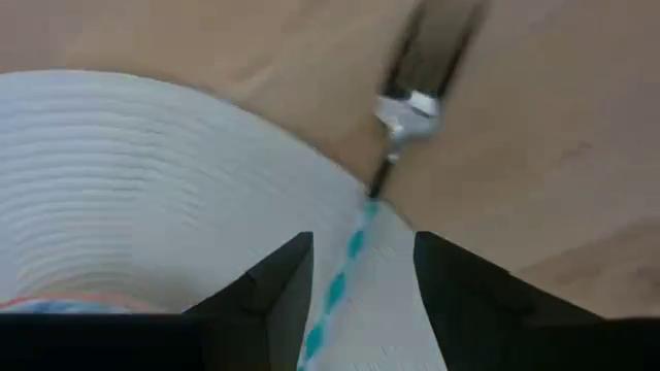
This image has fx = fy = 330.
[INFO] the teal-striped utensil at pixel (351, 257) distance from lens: 14.6cm
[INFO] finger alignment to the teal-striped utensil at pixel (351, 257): 0.2cm left; 2.4cm down
